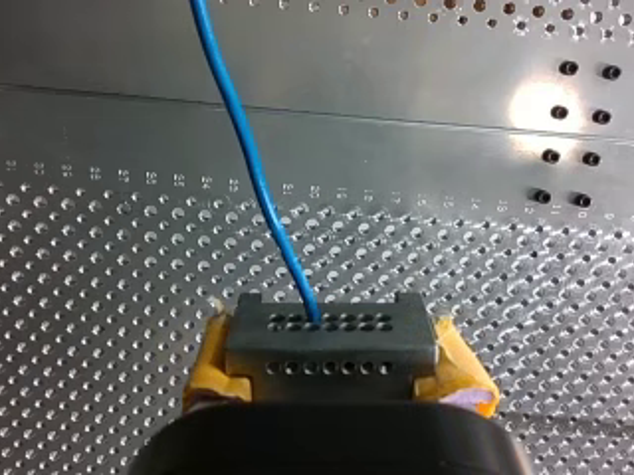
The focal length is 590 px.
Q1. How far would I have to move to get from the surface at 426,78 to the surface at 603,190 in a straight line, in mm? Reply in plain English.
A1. The distance from the surface at 426,78 to the surface at 603,190 is 156 millimetres.

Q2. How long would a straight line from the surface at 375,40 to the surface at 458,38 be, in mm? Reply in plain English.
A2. distance from the surface at 375,40 to the surface at 458,38 is roughly 57 millimetres

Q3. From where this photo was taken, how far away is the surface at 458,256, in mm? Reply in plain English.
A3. In this image, the depth of the surface at 458,256 is roughly 454 millimetres.

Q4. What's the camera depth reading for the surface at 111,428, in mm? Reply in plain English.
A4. The depth at the surface at 111,428 is 500 millimetres.

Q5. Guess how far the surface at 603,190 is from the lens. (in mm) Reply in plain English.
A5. Relative to the camera, the surface at 603,190 sits at a depth of 440 millimetres.

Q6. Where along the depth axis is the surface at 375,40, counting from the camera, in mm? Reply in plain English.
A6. In camera coordinates, the surface at 375,40 has a depth of 411 millimetres.

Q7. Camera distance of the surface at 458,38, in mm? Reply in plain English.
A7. The distance from the camera to the surface at 458,38 comes out to 410 millimetres.

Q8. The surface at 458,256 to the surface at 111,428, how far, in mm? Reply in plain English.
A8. The straight-line distance between the surface at 458,256 and the surface at 111,428 is 319 millimetres.

